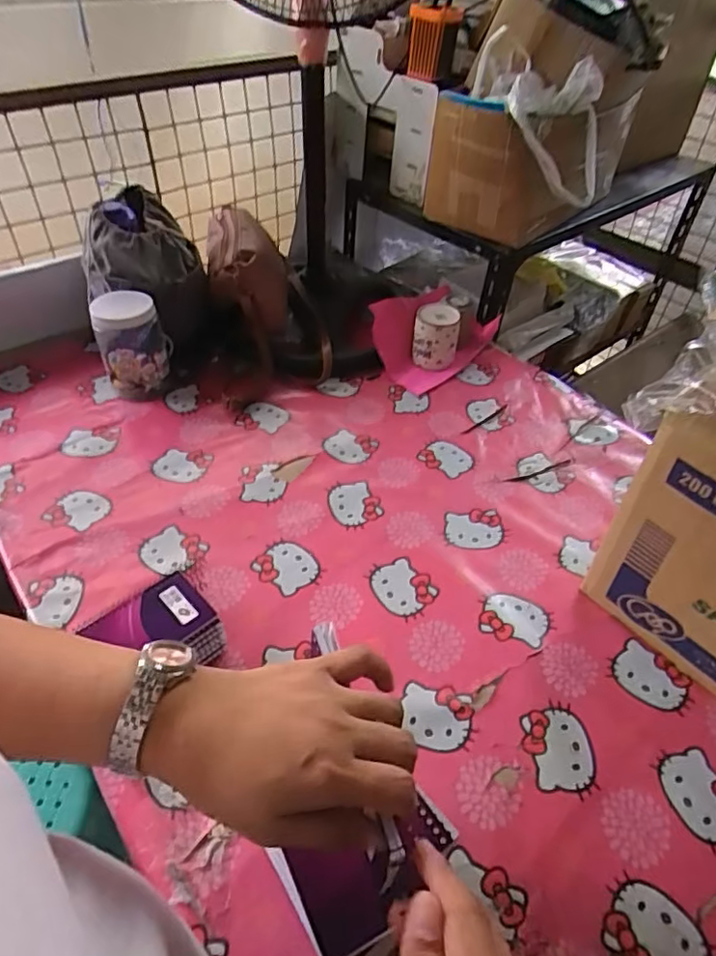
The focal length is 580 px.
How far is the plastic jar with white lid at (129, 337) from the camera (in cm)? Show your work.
Edge pixels: (110, 292), (150, 395)
True span: about 18.7 cm
Span in pixels = sqrt((150 - 110)^2 + (395 - 292)^2) = 110 px
Distance from the camera = focal length * true span / span in pixels = 580 * 18.7 / 110 = 98.6 cm
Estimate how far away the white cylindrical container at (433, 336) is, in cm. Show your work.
Edge pixels: (440, 301), (432, 371)
True span: about 13.0 cm
Span in pixels = sqrt((440 - 432)^2 + (371 - 301)^2) = 70 px
Distance from the camera = focal length * true span / span in pixels = 580 * 13.0 / 70 = 107.7 cm
